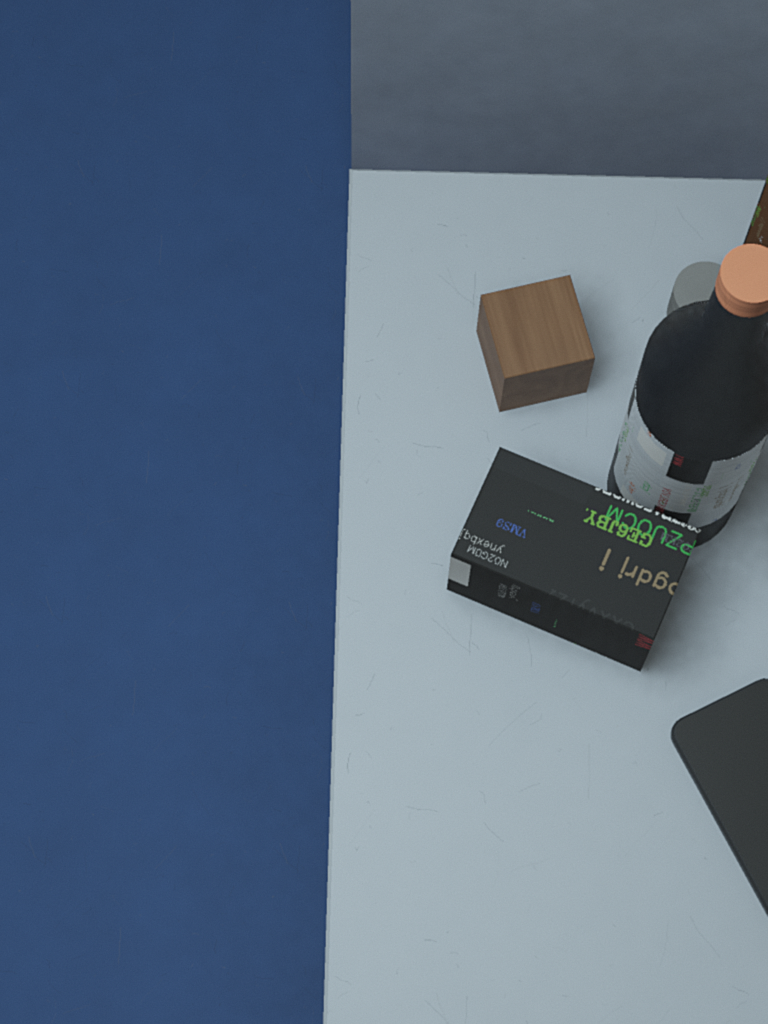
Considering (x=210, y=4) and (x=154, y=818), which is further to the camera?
(x=210, y=4)

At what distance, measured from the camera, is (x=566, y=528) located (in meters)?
1.307

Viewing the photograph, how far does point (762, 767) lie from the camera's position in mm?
1325

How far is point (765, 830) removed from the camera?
1.314 metres

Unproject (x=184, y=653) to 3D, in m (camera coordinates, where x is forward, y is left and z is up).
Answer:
(2.155, 0.182, -0.129)

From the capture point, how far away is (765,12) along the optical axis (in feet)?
6.369

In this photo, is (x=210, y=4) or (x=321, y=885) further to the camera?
(x=210, y=4)

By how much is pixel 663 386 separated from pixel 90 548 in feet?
3.535

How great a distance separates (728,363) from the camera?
3.809 feet

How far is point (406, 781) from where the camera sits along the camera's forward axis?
4.360 feet

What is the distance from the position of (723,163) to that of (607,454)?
2.852ft

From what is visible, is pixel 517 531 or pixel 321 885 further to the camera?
pixel 321 885

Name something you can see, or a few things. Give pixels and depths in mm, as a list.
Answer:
- bottle (700, 402): 1184 mm
- cube (534, 343): 1358 mm

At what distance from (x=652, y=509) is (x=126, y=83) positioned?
117.9 cm

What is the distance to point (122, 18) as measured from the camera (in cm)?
236.9

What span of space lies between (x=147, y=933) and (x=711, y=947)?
0.873 metres

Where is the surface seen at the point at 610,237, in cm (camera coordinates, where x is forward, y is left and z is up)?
(144.0, -13.8, 16.7)

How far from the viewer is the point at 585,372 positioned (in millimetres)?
1374
